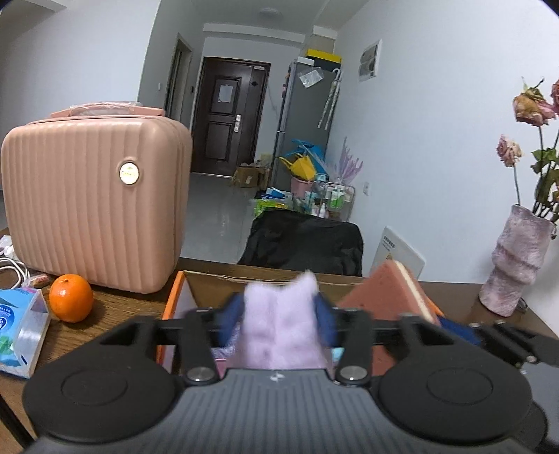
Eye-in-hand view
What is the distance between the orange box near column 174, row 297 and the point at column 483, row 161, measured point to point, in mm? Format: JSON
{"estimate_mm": 1030}
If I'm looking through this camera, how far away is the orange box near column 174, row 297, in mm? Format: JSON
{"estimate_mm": 238}
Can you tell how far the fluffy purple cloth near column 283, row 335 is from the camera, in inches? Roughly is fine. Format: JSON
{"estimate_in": 5}
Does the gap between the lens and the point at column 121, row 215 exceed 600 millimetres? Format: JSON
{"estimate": false}
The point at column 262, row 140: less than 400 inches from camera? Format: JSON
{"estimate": true}
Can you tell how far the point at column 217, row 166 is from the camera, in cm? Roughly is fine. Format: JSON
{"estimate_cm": 444}
